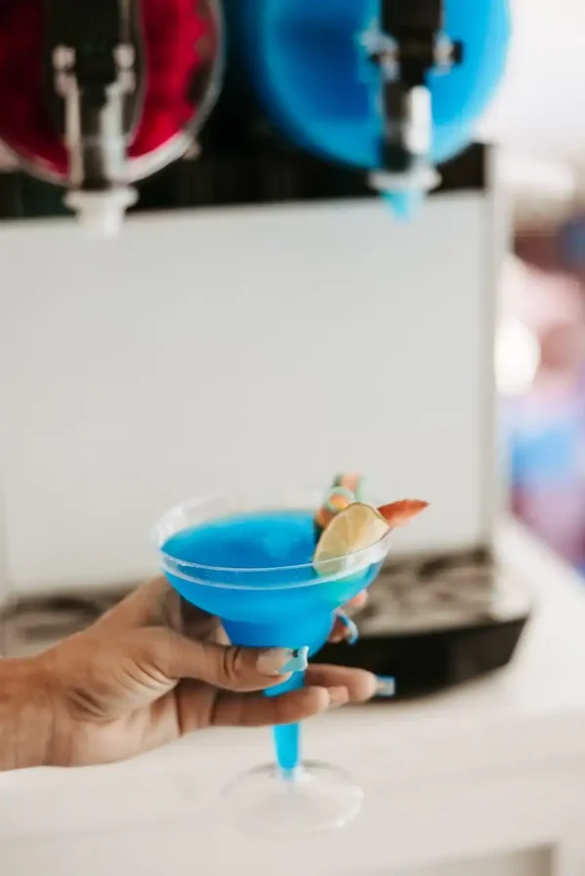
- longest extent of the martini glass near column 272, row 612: 16.7 centimeters
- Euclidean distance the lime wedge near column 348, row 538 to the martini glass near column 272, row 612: 4.9 centimeters
